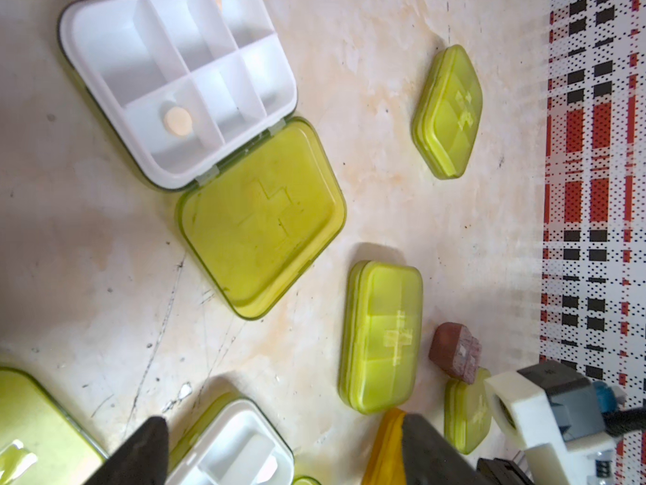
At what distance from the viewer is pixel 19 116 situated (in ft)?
0.326

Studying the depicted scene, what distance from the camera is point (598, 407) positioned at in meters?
0.191

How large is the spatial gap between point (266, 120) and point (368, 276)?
0.378 feet

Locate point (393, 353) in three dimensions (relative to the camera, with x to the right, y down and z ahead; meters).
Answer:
(0.048, 0.073, 0.230)

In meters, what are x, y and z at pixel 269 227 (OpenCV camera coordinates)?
(-0.031, -0.008, 0.176)

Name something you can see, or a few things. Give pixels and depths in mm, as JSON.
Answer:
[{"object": "small brown box", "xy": [456, 349], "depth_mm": 303}]

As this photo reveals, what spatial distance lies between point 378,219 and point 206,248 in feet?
0.476

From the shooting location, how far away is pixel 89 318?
11.5 cm

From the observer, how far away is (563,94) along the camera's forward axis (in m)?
0.631

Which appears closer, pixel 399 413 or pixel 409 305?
pixel 409 305

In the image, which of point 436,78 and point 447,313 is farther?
point 447,313

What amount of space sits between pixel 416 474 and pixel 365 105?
213 millimetres

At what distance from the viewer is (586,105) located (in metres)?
0.611

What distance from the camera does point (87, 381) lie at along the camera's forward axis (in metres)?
0.115

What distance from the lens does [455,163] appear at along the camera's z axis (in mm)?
297

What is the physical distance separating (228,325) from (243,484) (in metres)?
0.070

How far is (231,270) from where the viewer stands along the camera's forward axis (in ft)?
0.521

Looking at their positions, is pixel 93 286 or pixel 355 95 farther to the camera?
pixel 355 95
